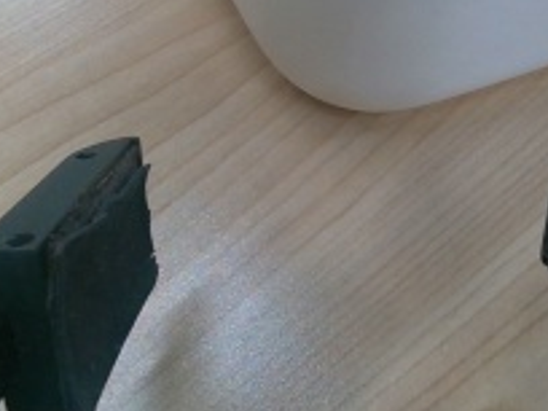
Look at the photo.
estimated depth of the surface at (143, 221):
10.3 centimetres
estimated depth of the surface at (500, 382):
12.3 centimetres
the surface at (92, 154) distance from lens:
9.7 centimetres
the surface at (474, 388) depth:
12.2 centimetres
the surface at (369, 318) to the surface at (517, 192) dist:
5.1 centimetres
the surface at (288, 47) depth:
13.2 centimetres
